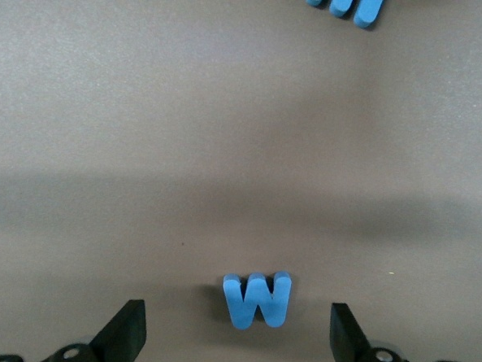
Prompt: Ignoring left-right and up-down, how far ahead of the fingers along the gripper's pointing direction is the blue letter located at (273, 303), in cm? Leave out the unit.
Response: 1.5

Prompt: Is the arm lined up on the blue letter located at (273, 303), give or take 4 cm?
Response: Yes.

